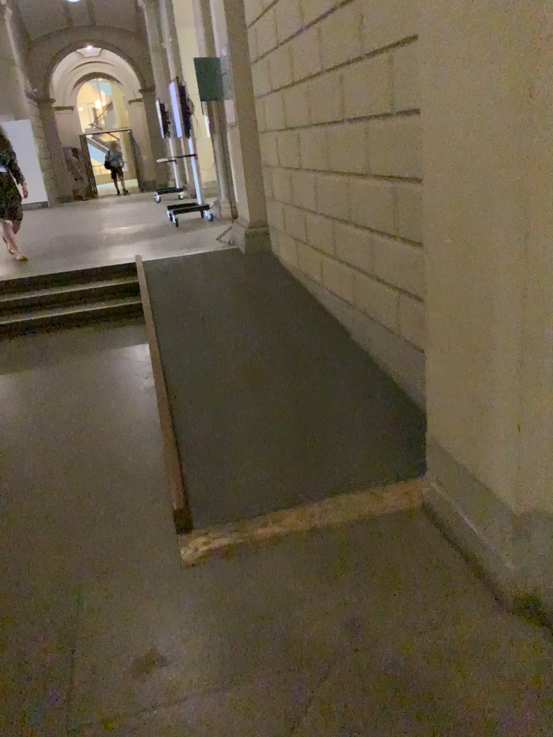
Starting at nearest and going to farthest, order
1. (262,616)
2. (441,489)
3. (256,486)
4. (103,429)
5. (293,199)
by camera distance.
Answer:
(262,616)
(441,489)
(256,486)
(103,429)
(293,199)

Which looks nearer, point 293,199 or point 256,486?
point 256,486

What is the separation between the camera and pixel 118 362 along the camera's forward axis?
4.42 meters

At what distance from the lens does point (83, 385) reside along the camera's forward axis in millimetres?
4047

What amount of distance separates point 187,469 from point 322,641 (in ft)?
3.72

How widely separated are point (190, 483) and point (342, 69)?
2271mm

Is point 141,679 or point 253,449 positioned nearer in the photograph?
point 141,679

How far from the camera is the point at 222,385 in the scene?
11.3 ft

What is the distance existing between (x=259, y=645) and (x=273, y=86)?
13.8 feet

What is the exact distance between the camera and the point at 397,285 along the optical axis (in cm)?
311

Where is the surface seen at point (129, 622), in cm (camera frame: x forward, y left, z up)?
(198, 47, -85)

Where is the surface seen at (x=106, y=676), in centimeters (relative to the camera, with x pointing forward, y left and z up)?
(178, 49, -92)

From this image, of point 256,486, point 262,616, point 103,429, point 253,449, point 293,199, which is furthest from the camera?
point 293,199

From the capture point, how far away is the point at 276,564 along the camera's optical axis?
85.5 inches

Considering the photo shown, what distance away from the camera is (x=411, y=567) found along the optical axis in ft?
6.82

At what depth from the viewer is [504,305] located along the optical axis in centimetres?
162

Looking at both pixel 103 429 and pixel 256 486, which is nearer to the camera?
pixel 256 486

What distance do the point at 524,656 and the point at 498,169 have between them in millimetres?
1315

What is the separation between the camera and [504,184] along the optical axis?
1.52 m

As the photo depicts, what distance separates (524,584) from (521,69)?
4.67 feet

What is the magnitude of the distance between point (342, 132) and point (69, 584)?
2.65 m

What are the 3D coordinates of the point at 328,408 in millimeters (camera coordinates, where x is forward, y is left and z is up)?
(3131, -272, -248)

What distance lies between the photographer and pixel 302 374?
3498mm
